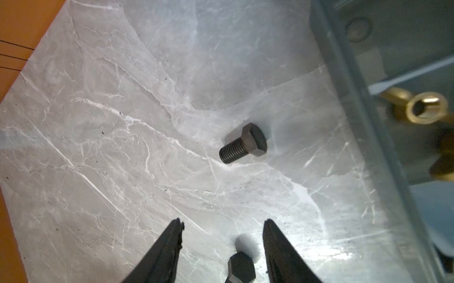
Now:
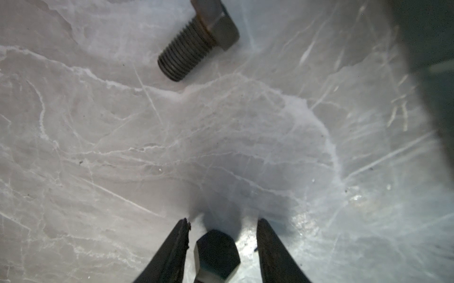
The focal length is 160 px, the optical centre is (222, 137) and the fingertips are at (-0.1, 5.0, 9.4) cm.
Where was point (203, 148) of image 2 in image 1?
[239, 201]
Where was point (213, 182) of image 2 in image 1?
[243, 222]
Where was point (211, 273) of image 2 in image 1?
[238, 279]
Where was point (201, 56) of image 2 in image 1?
[243, 154]
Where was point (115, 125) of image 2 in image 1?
[188, 174]
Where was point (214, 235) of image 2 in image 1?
[241, 256]
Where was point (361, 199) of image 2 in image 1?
[341, 259]
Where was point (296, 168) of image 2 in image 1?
[297, 228]
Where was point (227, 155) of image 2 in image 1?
[254, 208]
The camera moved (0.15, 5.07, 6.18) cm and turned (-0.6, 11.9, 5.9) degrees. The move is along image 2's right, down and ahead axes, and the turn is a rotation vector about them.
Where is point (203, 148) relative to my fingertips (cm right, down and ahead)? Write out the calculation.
Match in image 1: (239, 201)
Lens distortion: small, but non-square pixels can throw off triangulation
Depth ≈ 9.7 cm
Right of the camera = (x − centre x) × depth ÷ focal length = (203 − 222) × 9.7 ÷ 160 = -1.2 cm
Down from the camera = (y − centre y) × depth ÷ focal length = (148 − 137) × 9.7 ÷ 160 = 0.7 cm
Offset = (right, down, depth) − fingertips = (-1.2, 0.7, 9.7) − (-0.1, 5.0, 9.4) = (-1.1, -4.3, 0.3) cm
Between the fingers? no
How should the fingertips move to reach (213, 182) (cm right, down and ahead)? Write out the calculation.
Match in image 1: (243, 222)
Lens distortion: small, but non-square pixels can throw off triangulation
Depth ≈ 9.9 cm
Right of the camera ≈ -0.5 cm
Down from the camera ≈ 2.6 cm
Offset = (right, down, depth) − fingertips = (-0.5, 2.6, 9.9) − (-0.1, 5.0, 9.4) = (-0.4, -2.4, 0.5) cm
Between the fingers? no
